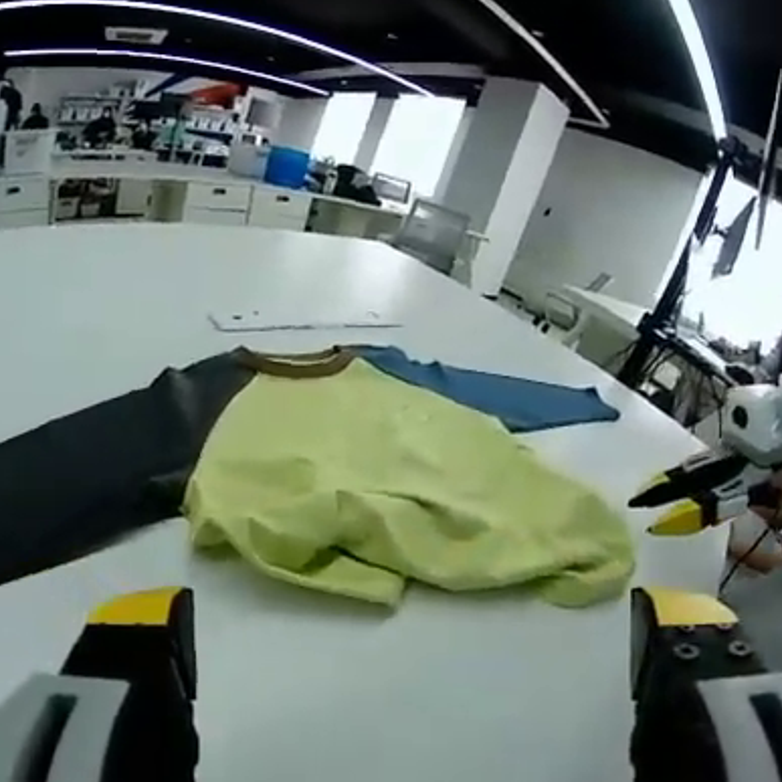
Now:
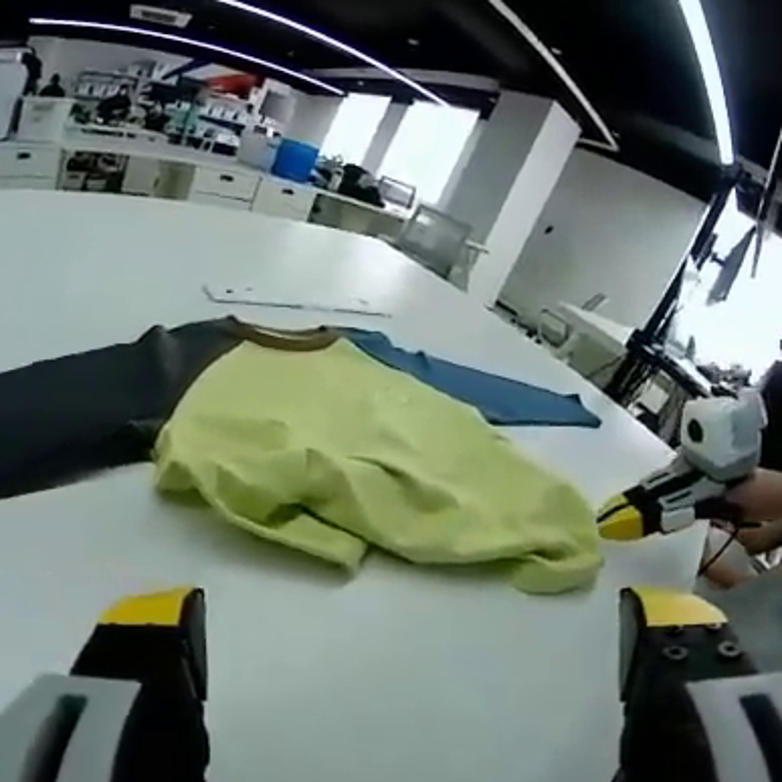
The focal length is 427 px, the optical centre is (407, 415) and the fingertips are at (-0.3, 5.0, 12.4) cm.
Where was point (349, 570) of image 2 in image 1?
[390, 608]
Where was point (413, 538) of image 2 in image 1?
[448, 567]
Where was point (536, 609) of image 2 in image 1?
[569, 622]
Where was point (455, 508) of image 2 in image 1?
[487, 531]
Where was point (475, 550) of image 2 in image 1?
[511, 572]
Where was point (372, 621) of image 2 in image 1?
[408, 653]
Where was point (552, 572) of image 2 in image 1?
[584, 585]
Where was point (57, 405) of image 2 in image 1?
[77, 466]
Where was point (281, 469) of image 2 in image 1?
[313, 514]
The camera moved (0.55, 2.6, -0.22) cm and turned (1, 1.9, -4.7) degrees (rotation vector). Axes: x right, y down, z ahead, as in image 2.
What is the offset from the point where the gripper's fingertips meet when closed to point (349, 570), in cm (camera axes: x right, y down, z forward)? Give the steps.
Match in image 1: (390, 608)
Lens distortion: too large to triangulate
Estimated depth ≈ 23.7 cm
Right of the camera ≈ -3.4 cm
Down from the camera ≈ 9.1 cm
Offset = (right, down, depth) − fingertips = (-3.4, 9.1, 23.7) − (-0.3, 5.0, 12.4) = (-3.1, 4.1, 11.3) cm
Between the fingers? no
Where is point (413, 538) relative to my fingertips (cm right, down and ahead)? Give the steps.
Match in image 1: (448, 567)
Lens distortion: too large to triangulate
Estimated depth ≈ 25.1 cm
Right of the camera ≈ 0.3 cm
Down from the camera ≈ 7.5 cm
Offset = (right, down, depth) − fingertips = (0.3, 7.5, 25.1) − (-0.3, 5.0, 12.4) = (0.6, 2.5, 12.7) cm
Between the fingers? no
